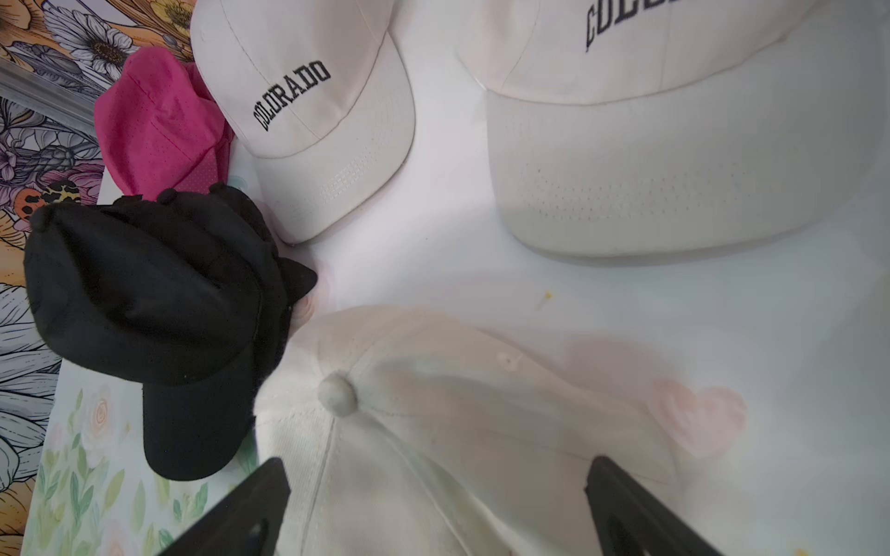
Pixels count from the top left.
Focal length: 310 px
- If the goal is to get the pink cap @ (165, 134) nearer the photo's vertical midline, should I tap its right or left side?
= left
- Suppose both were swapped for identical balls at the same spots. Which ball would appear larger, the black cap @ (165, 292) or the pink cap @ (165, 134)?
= the black cap
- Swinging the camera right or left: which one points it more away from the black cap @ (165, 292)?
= right
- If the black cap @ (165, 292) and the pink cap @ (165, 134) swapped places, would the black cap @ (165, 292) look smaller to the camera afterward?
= yes
